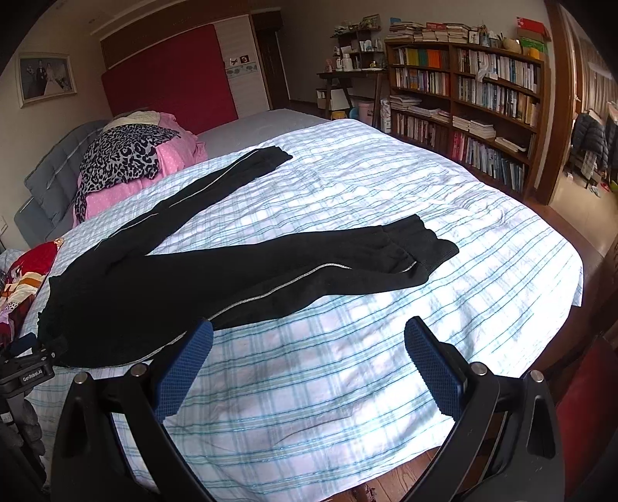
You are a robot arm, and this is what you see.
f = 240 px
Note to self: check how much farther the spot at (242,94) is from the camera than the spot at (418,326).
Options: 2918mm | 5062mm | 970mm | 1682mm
2918mm
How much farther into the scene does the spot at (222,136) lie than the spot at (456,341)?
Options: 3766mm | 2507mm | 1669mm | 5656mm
1669mm
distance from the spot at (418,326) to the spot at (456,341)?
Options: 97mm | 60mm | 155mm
155mm
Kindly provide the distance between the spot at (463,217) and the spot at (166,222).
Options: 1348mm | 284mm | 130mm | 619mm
619mm
